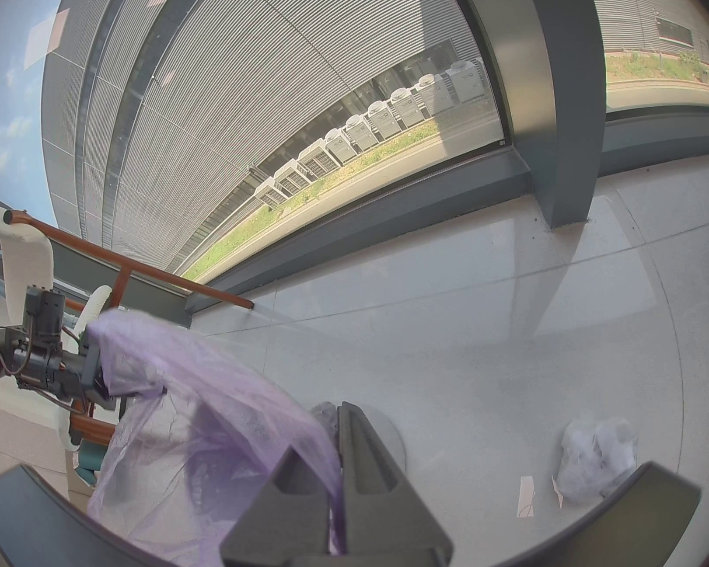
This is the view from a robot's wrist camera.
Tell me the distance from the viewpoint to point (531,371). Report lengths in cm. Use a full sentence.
Relative to the camera, point (531,371) sits at a depth of 23.9 cm.
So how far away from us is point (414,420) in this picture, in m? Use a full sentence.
From the lens, point (414,420) is about 0.302 m away.
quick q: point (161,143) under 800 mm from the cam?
Yep
